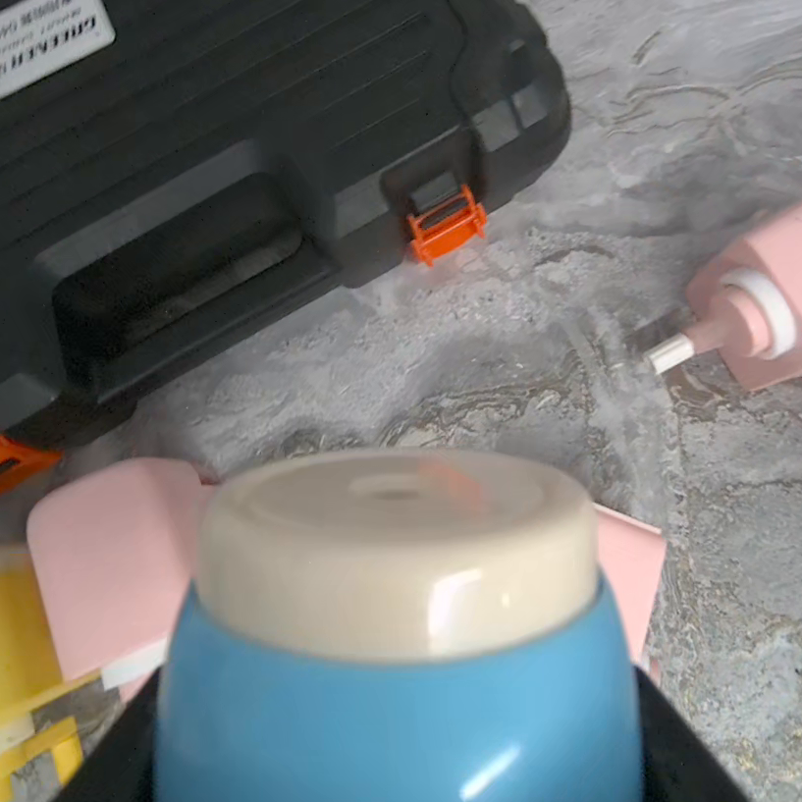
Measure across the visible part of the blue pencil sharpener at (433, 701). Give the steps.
Real span ~ 5.2 cm
Edges: (158, 701), (637, 701)
Apparent span = 637 - 158 = 479 px
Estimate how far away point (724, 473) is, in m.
0.301
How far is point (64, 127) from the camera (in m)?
0.285
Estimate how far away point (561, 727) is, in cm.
6.4
